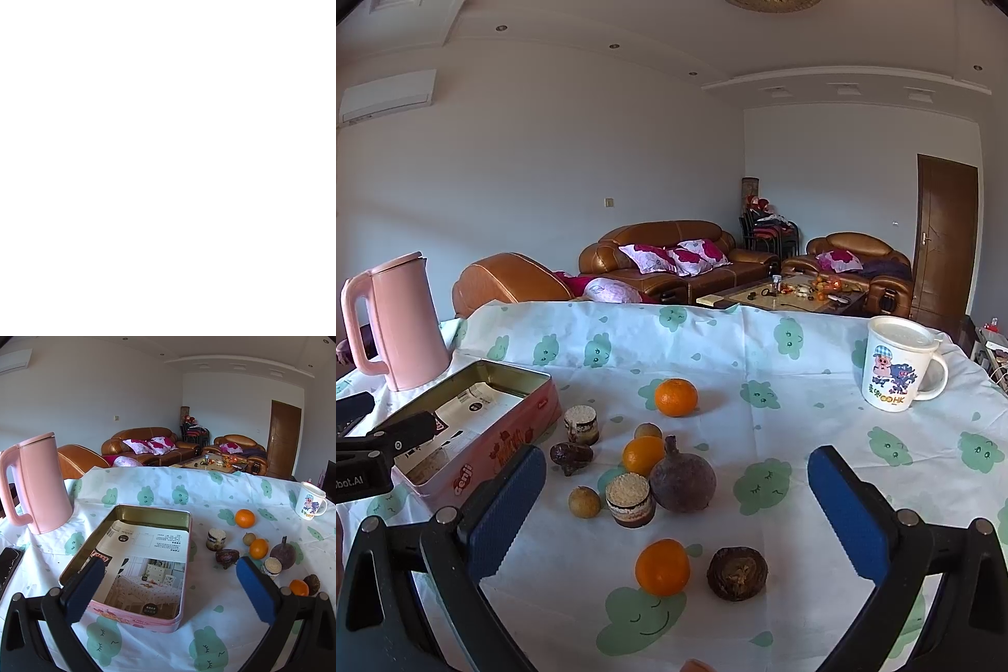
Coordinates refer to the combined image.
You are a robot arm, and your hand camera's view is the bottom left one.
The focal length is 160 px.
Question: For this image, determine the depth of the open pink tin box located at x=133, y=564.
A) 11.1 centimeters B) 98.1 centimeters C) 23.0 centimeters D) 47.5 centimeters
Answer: C

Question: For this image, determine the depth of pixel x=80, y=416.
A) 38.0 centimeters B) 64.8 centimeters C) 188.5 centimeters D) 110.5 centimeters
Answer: C

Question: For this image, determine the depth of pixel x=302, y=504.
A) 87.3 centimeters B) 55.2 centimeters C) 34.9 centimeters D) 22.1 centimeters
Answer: C

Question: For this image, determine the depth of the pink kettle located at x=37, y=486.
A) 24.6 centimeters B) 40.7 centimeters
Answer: A

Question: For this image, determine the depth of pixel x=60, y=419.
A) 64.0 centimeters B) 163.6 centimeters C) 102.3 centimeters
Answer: B

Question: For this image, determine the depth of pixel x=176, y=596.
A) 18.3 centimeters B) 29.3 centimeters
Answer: A

